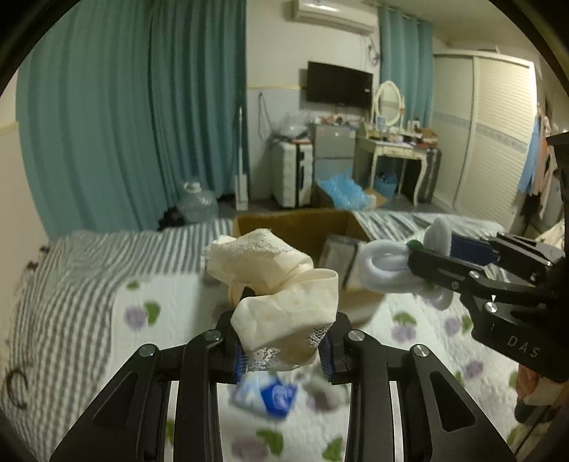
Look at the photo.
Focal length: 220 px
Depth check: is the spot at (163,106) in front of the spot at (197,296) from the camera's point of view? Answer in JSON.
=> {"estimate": false}
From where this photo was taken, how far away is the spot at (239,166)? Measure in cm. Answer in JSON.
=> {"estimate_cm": 198}
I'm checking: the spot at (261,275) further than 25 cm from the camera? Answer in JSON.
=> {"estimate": false}
